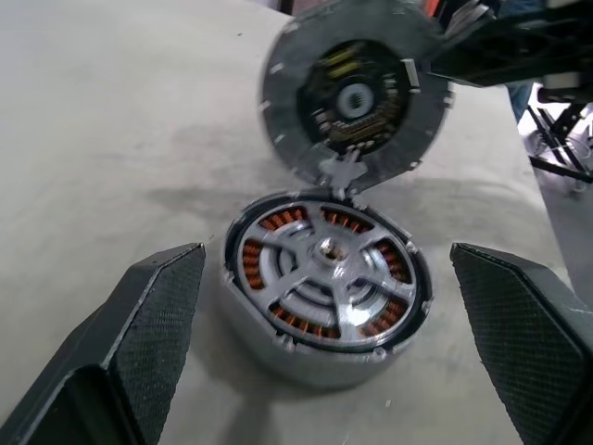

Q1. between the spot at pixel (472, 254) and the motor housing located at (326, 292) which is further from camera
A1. the motor housing located at (326, 292)

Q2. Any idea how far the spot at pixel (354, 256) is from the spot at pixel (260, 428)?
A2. 0.075 meters

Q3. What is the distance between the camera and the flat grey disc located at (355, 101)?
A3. 0.173 meters

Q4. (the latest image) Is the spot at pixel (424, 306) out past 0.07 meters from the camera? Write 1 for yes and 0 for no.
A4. 1

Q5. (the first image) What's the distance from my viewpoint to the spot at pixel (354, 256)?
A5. 0.157 meters

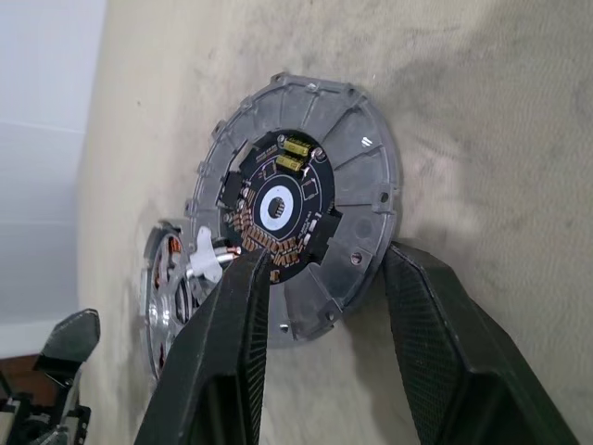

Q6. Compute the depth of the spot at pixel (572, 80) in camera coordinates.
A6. 0.072 meters

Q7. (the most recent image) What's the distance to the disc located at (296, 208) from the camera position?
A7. 0.120 meters

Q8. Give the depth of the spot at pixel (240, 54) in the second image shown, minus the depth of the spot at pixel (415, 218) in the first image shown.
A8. -0.051 meters

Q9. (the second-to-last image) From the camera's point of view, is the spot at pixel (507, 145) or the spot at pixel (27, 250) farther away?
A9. the spot at pixel (507, 145)

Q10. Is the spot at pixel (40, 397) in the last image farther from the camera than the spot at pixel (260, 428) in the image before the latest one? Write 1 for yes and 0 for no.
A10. 1

